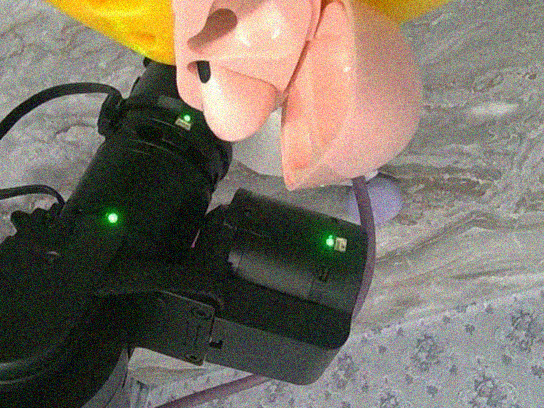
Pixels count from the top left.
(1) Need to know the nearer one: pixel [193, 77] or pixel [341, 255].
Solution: That would be pixel [193, 77].
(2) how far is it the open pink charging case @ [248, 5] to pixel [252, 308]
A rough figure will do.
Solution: Roughly 0.12 m.
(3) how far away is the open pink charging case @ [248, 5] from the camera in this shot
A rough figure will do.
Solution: 0.07 m from the camera.
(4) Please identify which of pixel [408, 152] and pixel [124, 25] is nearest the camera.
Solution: Pixel [124, 25], it seems.
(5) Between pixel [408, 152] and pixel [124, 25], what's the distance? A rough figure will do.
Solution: It's about 0.35 m.
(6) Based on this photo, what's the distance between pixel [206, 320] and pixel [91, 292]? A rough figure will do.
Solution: Best guess: 0.04 m.
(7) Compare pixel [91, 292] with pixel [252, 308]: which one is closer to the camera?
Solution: Pixel [91, 292] is nearer.
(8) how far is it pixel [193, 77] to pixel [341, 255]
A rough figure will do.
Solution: Just about 0.12 m.
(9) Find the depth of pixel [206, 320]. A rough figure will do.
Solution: 0.17 m, roughly.
